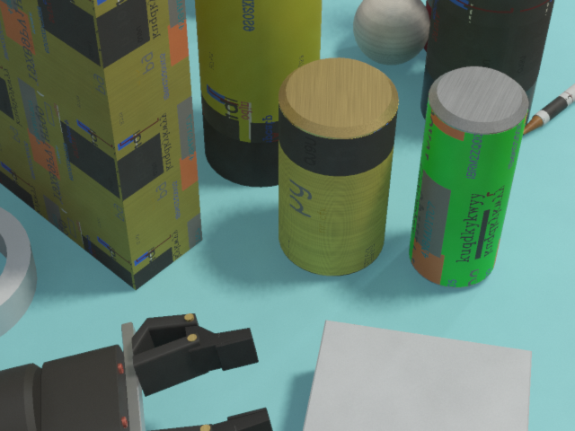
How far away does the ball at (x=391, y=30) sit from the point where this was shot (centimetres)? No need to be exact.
78
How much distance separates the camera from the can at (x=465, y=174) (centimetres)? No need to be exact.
61
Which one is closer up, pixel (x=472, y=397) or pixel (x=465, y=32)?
pixel (x=472, y=397)
